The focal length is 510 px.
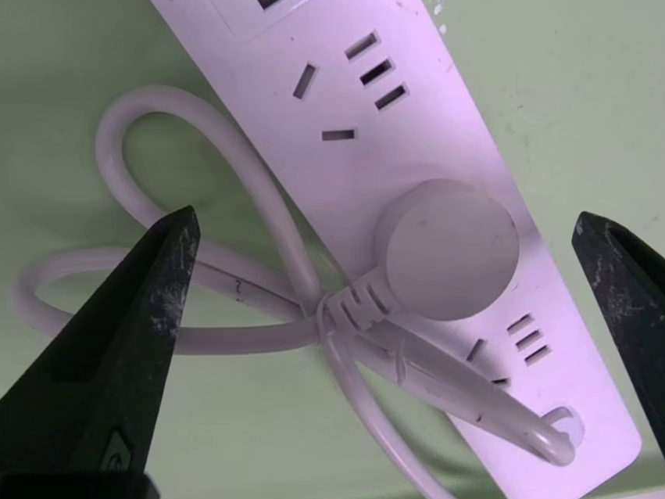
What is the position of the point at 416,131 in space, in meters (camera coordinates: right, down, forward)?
(0.019, -0.026, 0.111)

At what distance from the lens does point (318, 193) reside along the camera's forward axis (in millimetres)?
111

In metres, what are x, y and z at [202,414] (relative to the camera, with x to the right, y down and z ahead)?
(-0.042, 0.054, 0.166)

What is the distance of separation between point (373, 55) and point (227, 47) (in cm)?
3.0

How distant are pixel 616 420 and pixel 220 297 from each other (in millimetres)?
122

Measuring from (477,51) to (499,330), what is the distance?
0.257ft

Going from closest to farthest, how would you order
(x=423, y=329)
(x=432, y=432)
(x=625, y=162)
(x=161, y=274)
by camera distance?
(x=161, y=274) → (x=423, y=329) → (x=625, y=162) → (x=432, y=432)

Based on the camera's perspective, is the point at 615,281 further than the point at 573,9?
No

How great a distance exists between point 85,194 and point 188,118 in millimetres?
36

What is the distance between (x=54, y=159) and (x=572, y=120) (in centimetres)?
15.0

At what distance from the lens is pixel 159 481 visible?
17.2 cm

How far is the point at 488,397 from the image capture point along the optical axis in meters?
0.117

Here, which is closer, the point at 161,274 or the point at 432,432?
the point at 161,274

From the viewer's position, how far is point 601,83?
0.151m

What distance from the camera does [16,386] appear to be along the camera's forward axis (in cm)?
7.3

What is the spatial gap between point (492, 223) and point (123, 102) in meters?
0.097

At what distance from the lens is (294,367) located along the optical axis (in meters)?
0.166

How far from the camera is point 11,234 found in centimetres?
13.8

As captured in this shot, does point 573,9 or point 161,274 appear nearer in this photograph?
point 161,274

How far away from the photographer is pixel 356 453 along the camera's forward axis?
0.181m

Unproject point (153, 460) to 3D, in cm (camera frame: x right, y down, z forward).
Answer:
(-5.9, 7.0, 16.9)

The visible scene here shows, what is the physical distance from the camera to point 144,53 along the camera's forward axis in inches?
5.07

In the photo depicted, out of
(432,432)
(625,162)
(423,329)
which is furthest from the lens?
(432,432)
